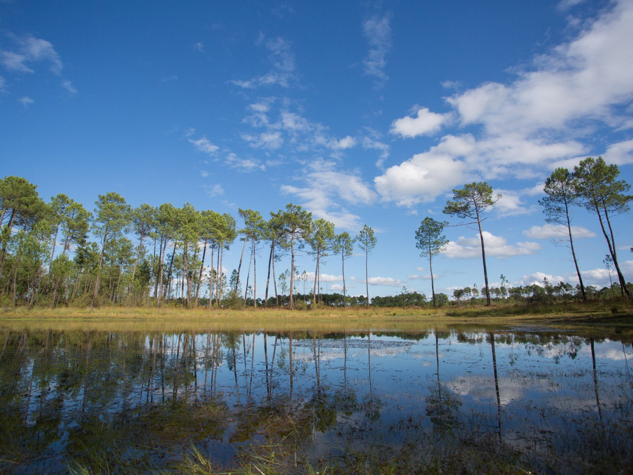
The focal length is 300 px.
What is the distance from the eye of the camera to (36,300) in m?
45.0

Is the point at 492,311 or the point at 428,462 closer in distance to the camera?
the point at 428,462

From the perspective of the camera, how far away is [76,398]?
7037mm

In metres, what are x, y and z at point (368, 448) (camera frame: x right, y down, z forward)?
(0.80, 3.22, 4.57)

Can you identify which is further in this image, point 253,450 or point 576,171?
point 576,171

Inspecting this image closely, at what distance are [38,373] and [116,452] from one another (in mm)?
7460

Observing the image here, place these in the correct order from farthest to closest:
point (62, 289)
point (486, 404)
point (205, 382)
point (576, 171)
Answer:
point (62, 289)
point (576, 171)
point (205, 382)
point (486, 404)

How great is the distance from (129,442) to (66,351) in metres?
11.8

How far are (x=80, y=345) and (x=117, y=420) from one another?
1239 cm

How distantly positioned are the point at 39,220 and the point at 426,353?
56789mm

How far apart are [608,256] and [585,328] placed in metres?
33.8

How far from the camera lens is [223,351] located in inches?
582

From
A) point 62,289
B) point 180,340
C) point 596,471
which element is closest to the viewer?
point 596,471

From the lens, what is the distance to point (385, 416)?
19.9 ft

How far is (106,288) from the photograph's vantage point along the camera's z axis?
228 feet

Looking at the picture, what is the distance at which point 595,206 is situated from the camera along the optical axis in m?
30.6

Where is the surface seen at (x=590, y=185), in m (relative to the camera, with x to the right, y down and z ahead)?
(28.20, -5.32, 30.88)

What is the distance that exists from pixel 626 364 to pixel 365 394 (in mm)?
9120

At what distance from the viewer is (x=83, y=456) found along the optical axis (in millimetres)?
4379

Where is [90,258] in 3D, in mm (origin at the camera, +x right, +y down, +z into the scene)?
(-40744, 3912, 54192)

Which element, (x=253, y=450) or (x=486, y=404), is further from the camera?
(x=486, y=404)

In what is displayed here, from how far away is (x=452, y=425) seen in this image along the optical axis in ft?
18.0

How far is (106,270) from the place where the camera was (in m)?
62.6
